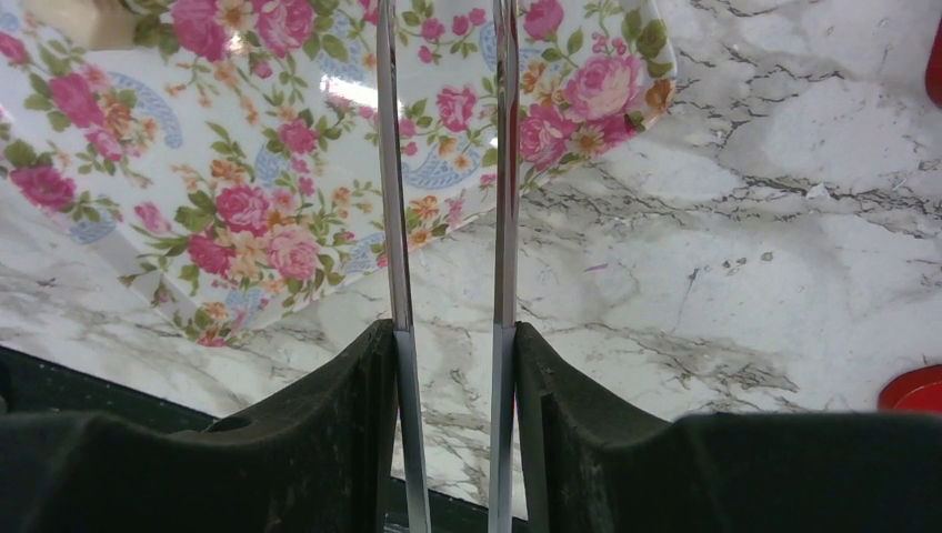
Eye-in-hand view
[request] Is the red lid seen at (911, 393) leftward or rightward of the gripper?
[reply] right
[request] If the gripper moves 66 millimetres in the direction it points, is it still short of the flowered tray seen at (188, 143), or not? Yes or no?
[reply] yes
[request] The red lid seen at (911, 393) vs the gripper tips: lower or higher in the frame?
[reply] lower
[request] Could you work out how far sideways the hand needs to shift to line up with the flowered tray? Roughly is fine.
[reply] 133 millimetres left
